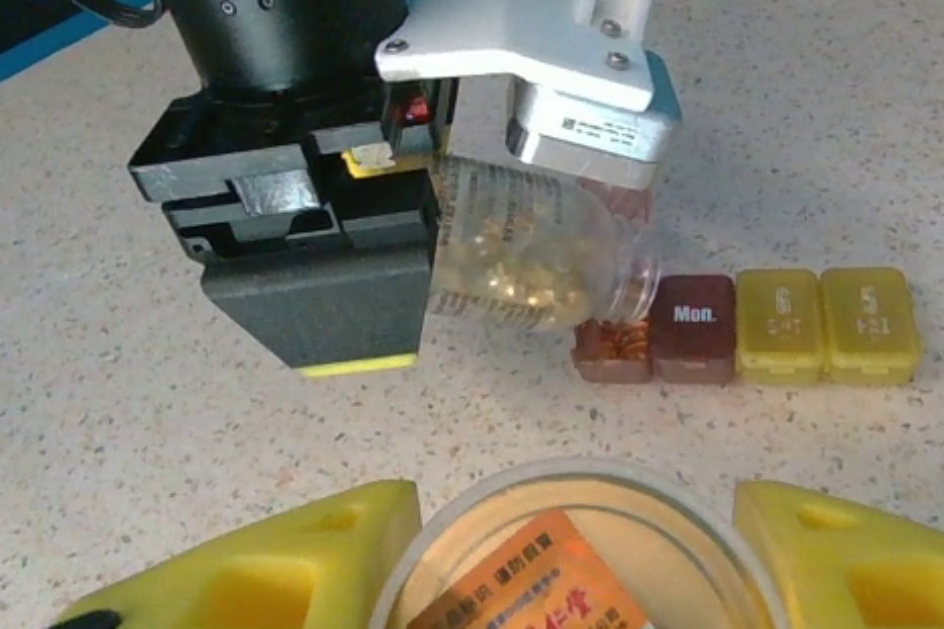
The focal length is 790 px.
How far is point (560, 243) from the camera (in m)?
0.239
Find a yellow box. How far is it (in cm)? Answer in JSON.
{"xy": [874, 342], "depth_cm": 25.8}
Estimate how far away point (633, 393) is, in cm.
28.9
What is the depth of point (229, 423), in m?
0.312
